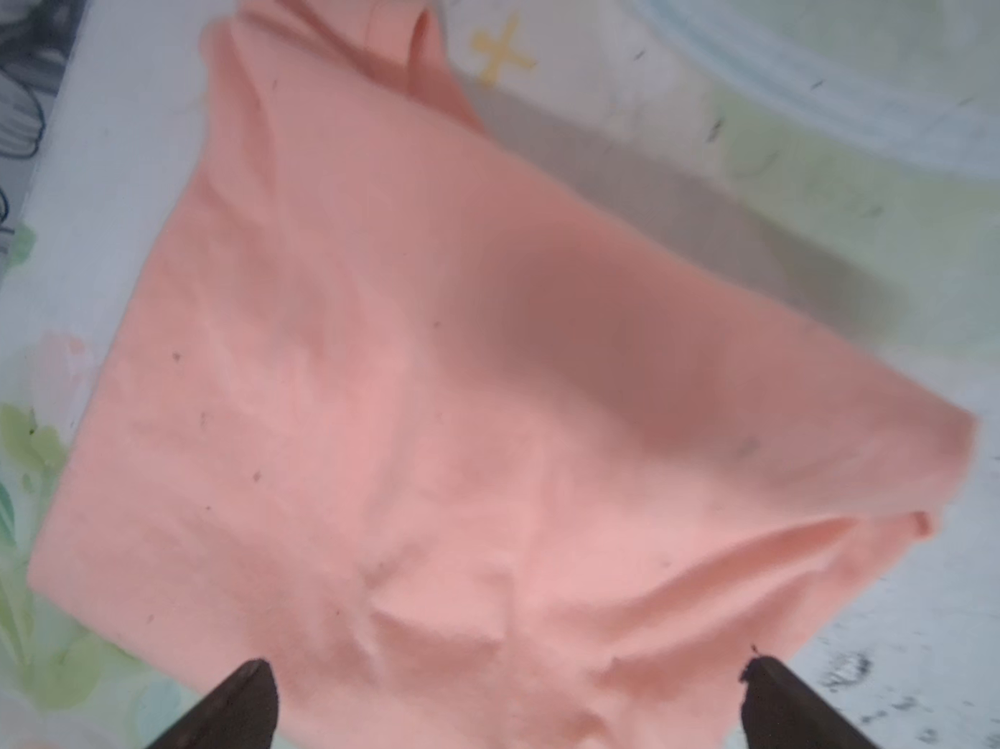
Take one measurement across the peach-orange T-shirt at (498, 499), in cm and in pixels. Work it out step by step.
Real size ~ 23.3 cm
Edges: (156, 245), (736, 676)
Size in pixels = sqrt((736 - 156)**2 + (676 - 245)**2) = 723 px
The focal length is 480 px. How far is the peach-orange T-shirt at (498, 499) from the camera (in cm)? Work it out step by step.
Depth = focal length * real size / size in pixels = 480 * 23.3 / 723 = 15.5 cm
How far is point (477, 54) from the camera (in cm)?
17.1
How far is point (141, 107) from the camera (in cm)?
18.7
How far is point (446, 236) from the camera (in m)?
0.144
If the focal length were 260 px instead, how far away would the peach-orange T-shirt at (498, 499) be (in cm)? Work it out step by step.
Depth = focal length * real size / size in pixels = 260 * 23.3 / 723 = 8.4 cm
